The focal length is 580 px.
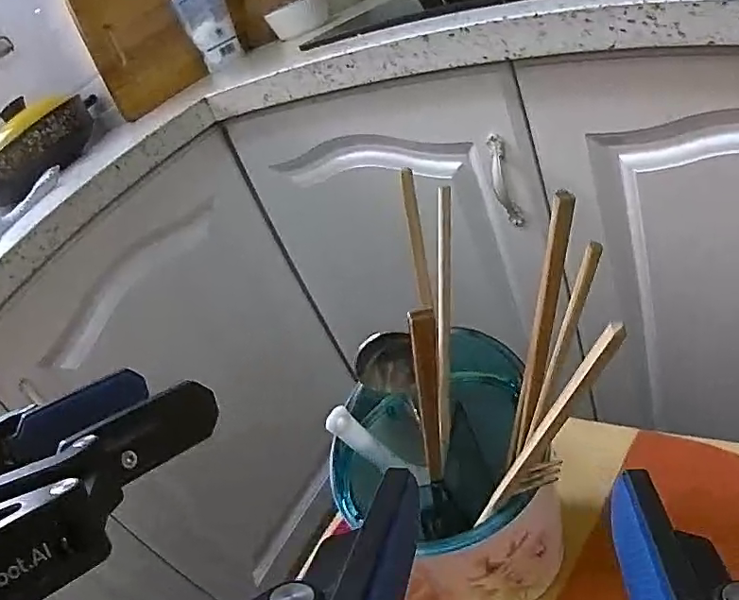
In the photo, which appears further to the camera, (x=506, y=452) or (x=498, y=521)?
(x=506, y=452)

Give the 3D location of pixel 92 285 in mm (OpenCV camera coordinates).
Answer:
(-352, -22, 674)

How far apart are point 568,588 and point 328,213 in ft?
1.953

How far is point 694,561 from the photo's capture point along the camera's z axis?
8.1cm

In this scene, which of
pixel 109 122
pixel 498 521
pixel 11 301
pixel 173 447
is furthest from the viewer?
pixel 109 122

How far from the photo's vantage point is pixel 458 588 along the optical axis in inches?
11.24

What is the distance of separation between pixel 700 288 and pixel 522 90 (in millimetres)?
280

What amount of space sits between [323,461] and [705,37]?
89.2 centimetres

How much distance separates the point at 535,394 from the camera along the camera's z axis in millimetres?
267

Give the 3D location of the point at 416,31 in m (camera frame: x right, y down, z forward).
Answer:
(0.035, -0.265, 0.534)

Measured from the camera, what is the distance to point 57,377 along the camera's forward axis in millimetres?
642

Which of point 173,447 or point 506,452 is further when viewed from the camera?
point 506,452

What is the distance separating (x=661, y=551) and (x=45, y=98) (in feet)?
3.661

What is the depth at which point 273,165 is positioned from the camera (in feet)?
2.609

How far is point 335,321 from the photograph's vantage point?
3.194 ft

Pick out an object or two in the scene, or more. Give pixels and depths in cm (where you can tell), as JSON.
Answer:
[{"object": "cup", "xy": [501, 557], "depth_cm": 26.3}, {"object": "fork", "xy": [539, 477]}]

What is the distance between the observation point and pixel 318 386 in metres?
1.005

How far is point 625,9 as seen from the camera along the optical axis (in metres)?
0.391
